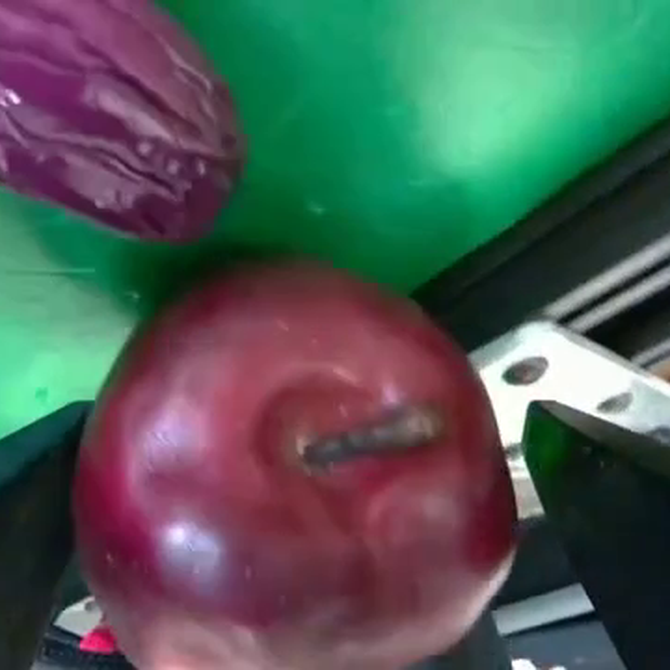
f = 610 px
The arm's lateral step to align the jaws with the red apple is 0.7 cm to the left.
